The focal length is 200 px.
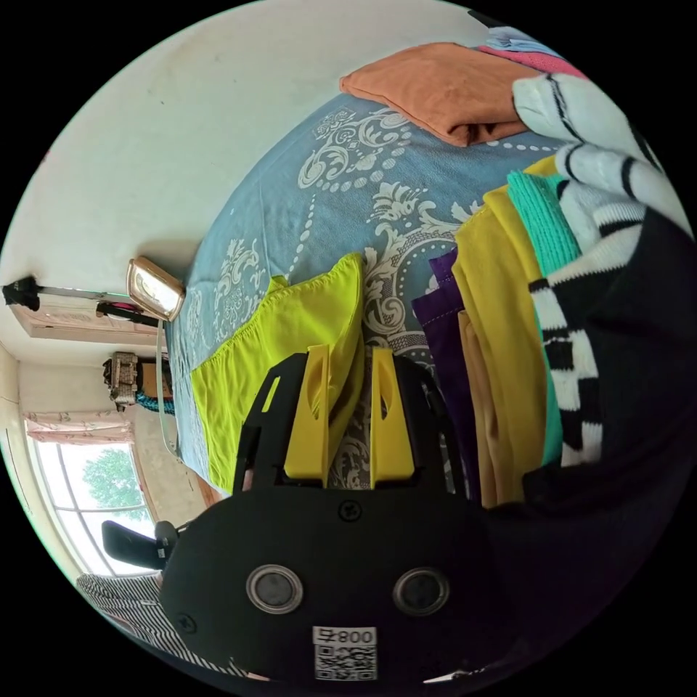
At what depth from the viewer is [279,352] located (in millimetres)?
279

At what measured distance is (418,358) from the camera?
200 mm

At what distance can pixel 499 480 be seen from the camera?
116 millimetres

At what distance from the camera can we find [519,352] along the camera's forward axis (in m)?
0.083

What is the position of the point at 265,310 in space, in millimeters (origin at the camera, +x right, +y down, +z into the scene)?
(-138, -71, 305)

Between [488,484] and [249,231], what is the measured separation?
67.3 centimetres

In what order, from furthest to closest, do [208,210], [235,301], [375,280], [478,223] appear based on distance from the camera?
1. [208,210]
2. [235,301]
3. [375,280]
4. [478,223]

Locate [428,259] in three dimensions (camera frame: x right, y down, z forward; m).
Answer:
(0.081, -0.101, 0.194)

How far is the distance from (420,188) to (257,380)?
40.2 cm

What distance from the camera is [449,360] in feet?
0.535

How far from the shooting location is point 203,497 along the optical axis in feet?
8.496

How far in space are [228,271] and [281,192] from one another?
27.6cm

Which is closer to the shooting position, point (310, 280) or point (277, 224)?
point (310, 280)

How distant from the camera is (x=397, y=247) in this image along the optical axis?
214 millimetres

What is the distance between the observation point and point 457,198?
0.171 m

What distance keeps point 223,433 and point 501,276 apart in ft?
2.042

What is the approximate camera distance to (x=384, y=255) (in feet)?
0.735

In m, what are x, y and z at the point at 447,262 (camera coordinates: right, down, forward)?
(0.091, -0.088, 0.170)

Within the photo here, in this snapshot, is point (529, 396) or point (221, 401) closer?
point (529, 396)

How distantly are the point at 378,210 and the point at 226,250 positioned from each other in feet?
1.817

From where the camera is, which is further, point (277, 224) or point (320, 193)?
point (277, 224)

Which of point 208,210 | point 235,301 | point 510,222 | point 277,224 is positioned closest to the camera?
point 510,222

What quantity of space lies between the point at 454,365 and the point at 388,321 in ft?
0.295
